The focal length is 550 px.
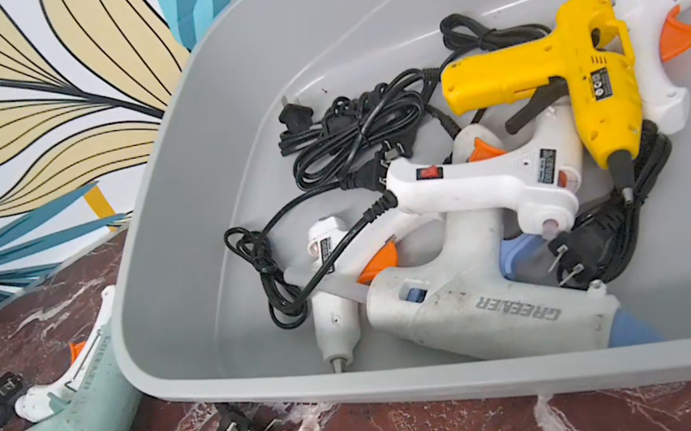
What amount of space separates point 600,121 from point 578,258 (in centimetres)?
7.4

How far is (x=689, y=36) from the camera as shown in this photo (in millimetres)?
333

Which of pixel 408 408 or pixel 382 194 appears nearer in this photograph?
pixel 408 408

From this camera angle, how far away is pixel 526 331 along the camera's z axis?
26.2 centimetres

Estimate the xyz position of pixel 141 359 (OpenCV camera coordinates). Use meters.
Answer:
(-0.124, 0.084, 0.340)

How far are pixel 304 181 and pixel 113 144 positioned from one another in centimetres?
21.6

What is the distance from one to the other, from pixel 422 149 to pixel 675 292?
0.669ft

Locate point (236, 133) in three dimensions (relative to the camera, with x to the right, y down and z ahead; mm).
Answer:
(-89, -61, 492)

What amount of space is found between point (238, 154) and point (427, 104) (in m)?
0.17

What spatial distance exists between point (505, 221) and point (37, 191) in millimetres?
470

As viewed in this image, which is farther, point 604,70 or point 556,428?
point 604,70

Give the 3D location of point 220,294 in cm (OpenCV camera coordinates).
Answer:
(-9.5, 5.9, 43.0)

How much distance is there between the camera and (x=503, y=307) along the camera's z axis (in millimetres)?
274

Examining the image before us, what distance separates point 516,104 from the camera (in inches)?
15.51

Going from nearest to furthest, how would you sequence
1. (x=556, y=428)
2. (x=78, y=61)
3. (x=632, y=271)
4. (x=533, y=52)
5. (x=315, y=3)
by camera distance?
(x=556, y=428), (x=632, y=271), (x=533, y=52), (x=315, y=3), (x=78, y=61)

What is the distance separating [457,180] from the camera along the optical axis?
31.4 centimetres

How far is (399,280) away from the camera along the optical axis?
1.053 ft

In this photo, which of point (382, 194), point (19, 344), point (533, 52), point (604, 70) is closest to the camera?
point (604, 70)

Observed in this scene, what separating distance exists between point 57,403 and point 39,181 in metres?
0.22

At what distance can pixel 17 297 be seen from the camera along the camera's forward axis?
2.028 feet

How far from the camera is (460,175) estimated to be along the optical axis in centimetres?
31.6

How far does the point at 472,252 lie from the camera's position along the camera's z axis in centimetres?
31.5

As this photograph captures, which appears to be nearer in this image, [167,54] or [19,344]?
[167,54]
